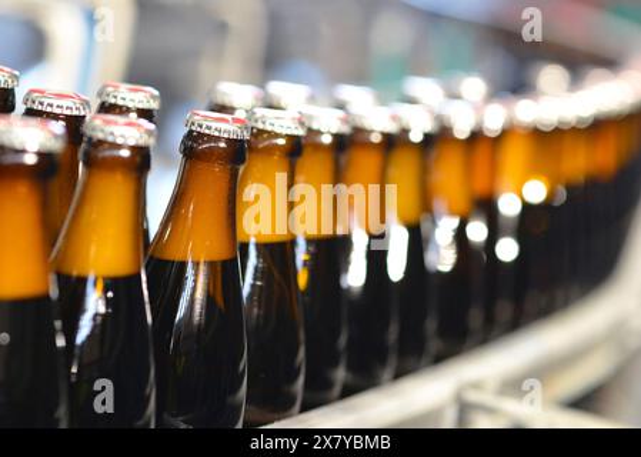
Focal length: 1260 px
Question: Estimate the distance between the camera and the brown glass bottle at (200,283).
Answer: 590 millimetres

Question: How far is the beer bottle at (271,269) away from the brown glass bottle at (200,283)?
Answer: 59 millimetres

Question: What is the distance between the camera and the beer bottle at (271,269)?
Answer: 640 millimetres

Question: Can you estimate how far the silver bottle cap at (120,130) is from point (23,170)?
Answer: 48 millimetres

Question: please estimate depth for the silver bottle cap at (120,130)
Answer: 517 millimetres

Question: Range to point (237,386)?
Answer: 600 millimetres

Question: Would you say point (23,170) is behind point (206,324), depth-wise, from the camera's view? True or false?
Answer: false

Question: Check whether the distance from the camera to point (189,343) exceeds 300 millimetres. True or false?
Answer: true

